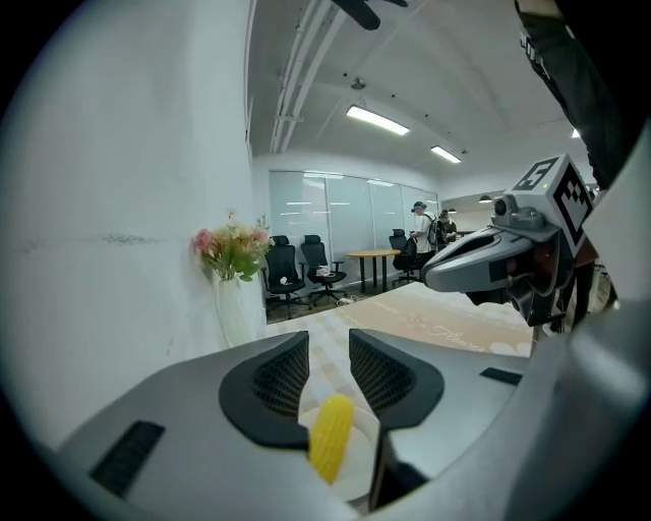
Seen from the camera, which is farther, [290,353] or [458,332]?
[458,332]

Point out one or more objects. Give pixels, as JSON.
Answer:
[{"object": "plate", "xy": [358, 469]}, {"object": "corn cob", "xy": [332, 447]}]

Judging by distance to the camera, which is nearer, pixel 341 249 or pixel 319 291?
pixel 319 291

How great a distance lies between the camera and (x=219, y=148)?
405 millimetres

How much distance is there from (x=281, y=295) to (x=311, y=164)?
2.508 m

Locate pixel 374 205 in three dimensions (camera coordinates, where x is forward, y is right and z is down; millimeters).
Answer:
(3282, 1081, -1219)

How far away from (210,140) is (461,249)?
0.608 metres

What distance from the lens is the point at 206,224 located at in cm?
33.0

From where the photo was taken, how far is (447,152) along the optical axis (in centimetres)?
246.5

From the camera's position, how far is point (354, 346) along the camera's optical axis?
9.7cm

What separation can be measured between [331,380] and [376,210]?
3.519 meters

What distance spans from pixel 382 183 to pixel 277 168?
2.407 m

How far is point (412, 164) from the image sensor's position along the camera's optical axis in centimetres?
366.1

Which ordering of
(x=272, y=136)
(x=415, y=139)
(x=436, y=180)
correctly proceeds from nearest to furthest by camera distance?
(x=272, y=136) → (x=415, y=139) → (x=436, y=180)

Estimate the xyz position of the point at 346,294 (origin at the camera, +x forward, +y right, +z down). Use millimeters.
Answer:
(2699, 347, 648)

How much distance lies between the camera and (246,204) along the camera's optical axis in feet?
4.296

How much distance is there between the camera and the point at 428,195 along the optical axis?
4049 millimetres

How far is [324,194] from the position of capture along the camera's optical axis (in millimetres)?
2834
